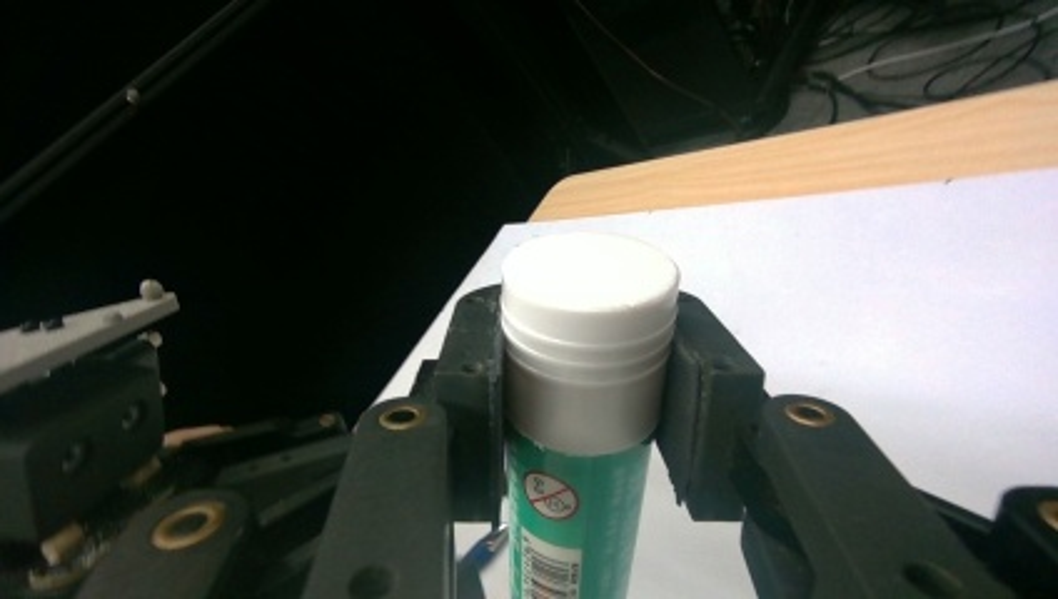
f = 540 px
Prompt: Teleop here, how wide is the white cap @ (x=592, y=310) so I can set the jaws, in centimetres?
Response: 2.4 centimetres, roughly.

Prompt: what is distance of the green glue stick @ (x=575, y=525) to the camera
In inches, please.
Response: 3.6 inches from the camera.

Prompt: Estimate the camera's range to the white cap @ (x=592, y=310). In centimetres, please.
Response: 7.5 centimetres or so.

